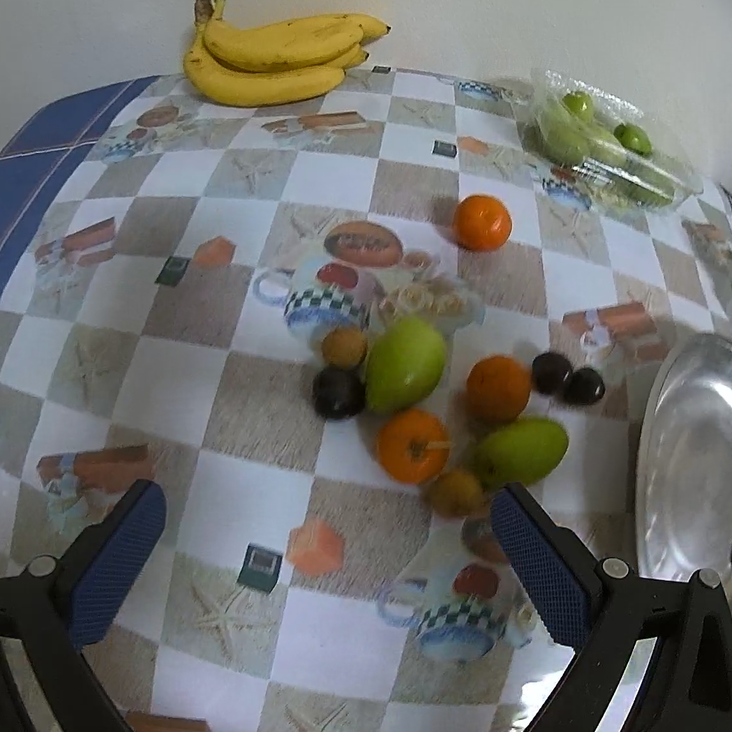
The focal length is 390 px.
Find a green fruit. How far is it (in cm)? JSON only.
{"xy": [408, 355], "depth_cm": 19.3}
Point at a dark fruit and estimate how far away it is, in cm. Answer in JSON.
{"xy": [549, 369], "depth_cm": 20.1}
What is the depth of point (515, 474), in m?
0.17
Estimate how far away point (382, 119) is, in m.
0.31
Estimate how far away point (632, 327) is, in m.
0.23
